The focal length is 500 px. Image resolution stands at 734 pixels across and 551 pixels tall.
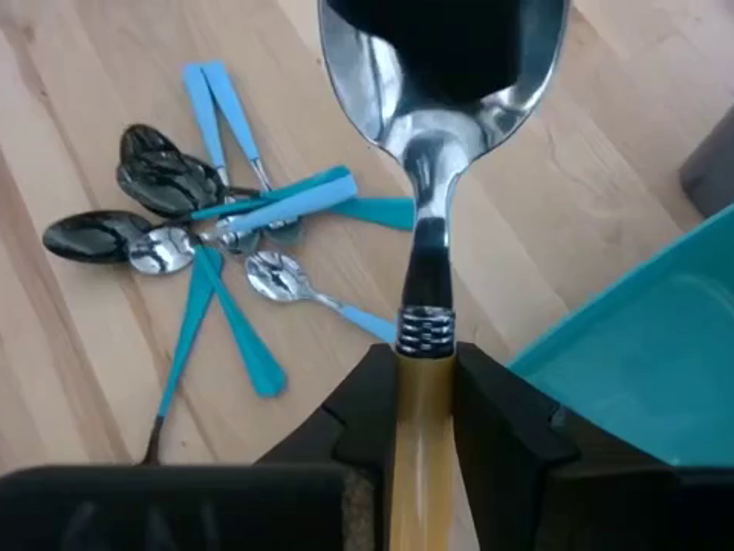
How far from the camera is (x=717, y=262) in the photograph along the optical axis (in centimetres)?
29.1

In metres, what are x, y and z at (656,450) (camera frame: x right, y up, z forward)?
(0.168, -0.102, 0.284)

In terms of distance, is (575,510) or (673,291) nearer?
(575,510)

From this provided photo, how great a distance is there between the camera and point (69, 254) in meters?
0.314

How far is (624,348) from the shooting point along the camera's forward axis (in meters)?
0.299

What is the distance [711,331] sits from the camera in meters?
0.298

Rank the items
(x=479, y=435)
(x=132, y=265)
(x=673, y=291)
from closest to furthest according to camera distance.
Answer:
(x=479, y=435) → (x=673, y=291) → (x=132, y=265)

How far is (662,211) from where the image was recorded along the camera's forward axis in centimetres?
32.3

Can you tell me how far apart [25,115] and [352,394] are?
0.415 metres

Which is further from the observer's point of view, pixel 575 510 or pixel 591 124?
pixel 591 124

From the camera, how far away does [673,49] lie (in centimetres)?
35.1

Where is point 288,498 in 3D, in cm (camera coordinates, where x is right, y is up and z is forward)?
(-0.6, -1.6, 3.5)

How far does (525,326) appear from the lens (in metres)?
0.310

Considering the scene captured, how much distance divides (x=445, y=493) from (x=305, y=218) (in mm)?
265

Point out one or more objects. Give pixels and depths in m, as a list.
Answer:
- orange-handled spoon (425, 230): 0.096 m
- orange handle (419, 401): 0.091 m

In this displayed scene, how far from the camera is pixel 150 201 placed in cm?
32.1

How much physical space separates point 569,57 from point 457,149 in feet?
1.057

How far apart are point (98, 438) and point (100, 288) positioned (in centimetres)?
9.7
